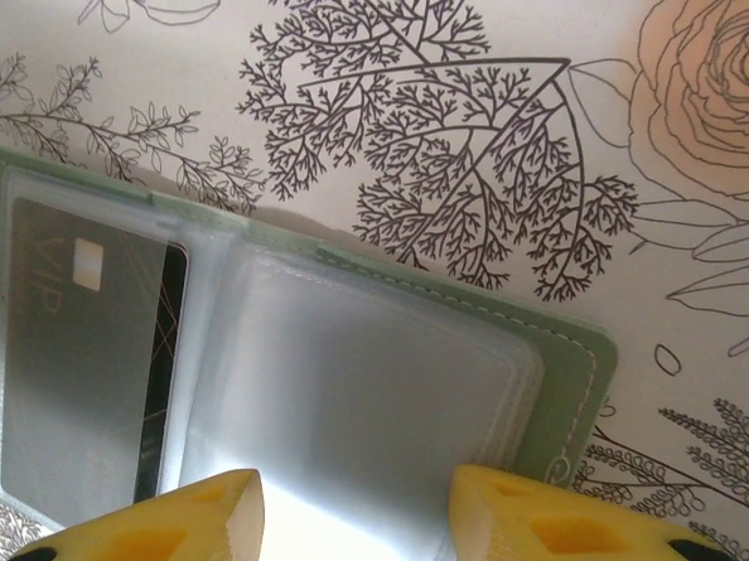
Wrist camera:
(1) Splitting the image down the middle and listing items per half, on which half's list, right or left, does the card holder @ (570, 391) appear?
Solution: Right
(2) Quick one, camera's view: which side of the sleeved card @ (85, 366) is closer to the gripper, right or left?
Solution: Right
